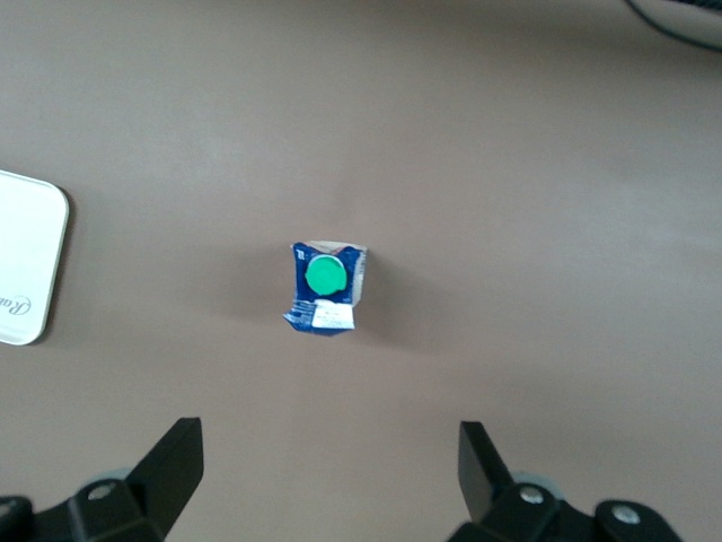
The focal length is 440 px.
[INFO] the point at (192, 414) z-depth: 59 centimeters.
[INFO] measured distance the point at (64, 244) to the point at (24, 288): 8 centimeters.
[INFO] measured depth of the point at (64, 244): 57 centimeters.
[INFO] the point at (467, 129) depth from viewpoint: 55 centimeters.
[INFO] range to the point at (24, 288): 57 centimeters.
